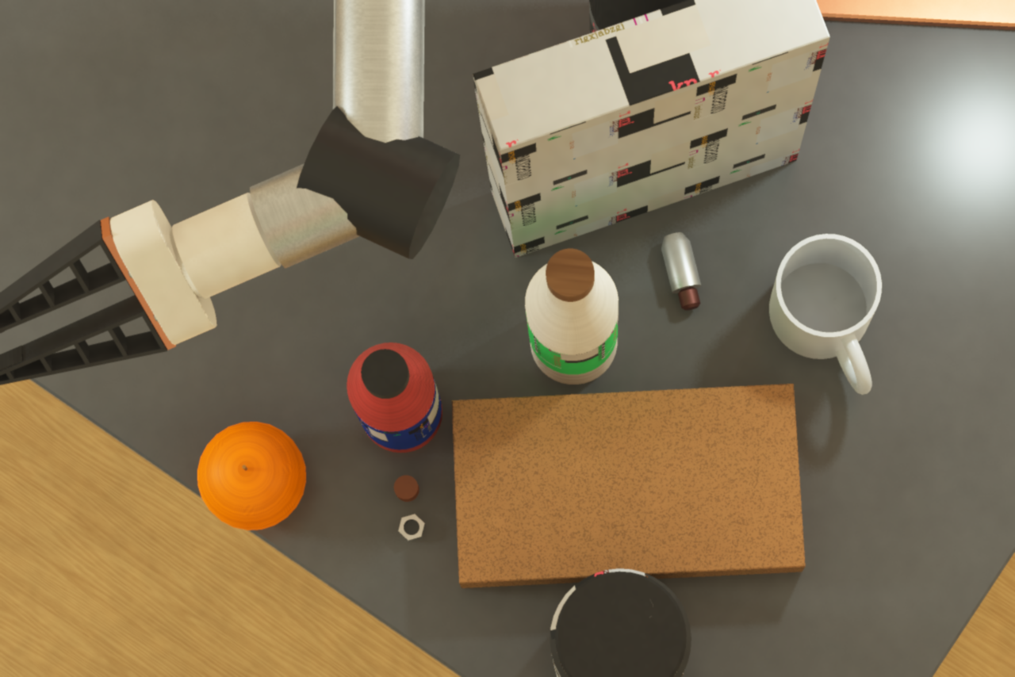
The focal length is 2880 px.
### The plug at (x=681, y=269) is how far from the camera?
1.97 m.

### Let me know whether the bottle at (x=572, y=318) is farther from the camera than 1 m. Return a boolean.
True

### How far does the camera sit from the nut at (x=411, y=518)?
1.96 m.

### How far does the box at (x=647, y=113) lie from the point of view of this shot?
1.74 m.

### Give an estimate of the distance between the nut at (x=411, y=518) and the bottle at (x=572, y=318).
0.23 m.

### Is the point at (x=584, y=84) less than 1 m away from where the picture was taken? Return a boolean.
False

### Which has the larger depth value, the point at (x=902, y=611) or the point at (x=332, y=656)?
The point at (x=332, y=656).

### What's the spatial distance between the point at (x=902, y=611) and the plug at (x=681, y=269)?
0.28 m.

